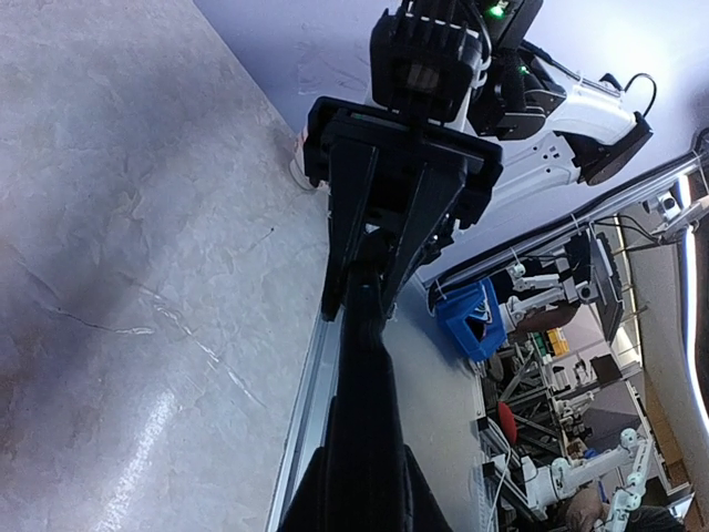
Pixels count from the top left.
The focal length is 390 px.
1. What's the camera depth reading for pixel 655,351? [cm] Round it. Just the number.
410
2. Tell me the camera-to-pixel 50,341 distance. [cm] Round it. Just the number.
17
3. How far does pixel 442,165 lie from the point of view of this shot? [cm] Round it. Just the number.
17
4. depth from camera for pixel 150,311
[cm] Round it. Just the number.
24
